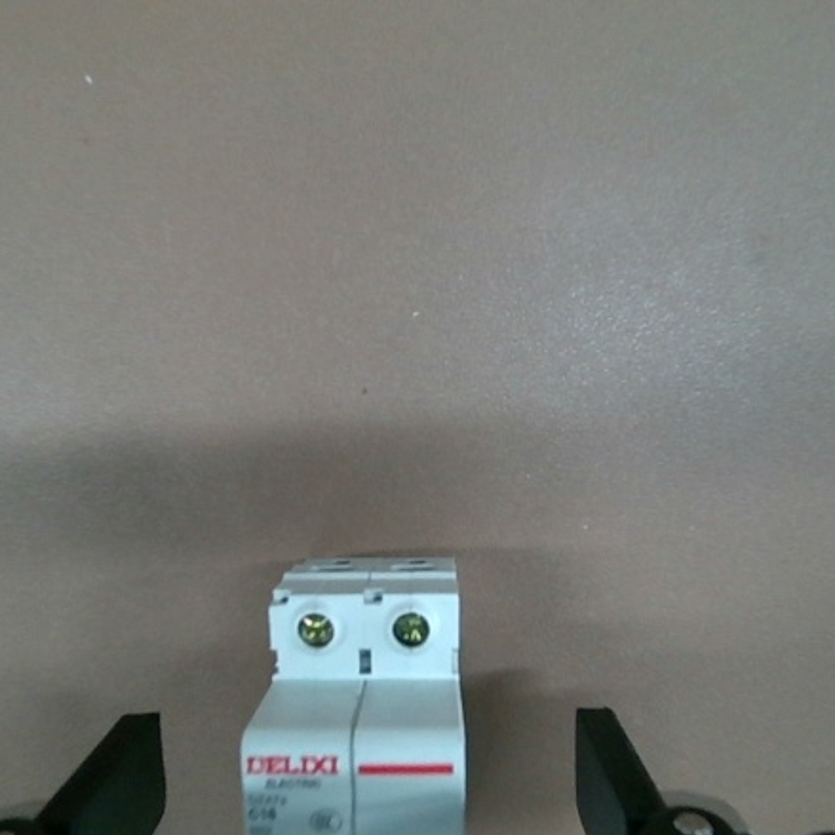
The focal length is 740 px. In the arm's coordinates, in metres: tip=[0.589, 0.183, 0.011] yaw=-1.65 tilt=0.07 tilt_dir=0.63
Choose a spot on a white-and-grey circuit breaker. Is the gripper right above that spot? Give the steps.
White-and-grey circuit breaker: pixel (362, 742)
Spot straight below the gripper: (368, 727)
Offset right in the image: about 0.004 m
Offset up in the image: about 0.017 m, ignoring height (the point only appears below the landing spot because of the viewpoint)
Image right, in the arm's axes = (cos(yaw), sin(yaw)) = (cos(-1.65), sin(-1.65)) = (-0.079, -0.997)
Image up, in the arm's axes = (-sin(yaw), cos(yaw)) = (0.997, -0.079)
Move = offset right * image right + offset up * image up = 0.004 * (-0.079, -0.997) + 0.017 * (0.997, -0.079) = (0.017, -0.005) m
New position = tip + move = (0.589, 0.183) + (0.017, -0.005) = (0.606, 0.178) m
Length of the move = sqrt(0.017^2 + (-0.005)^2) = 0.018 m
Lined up (within 0.02 m)? 0.018 < 0.02, so yes
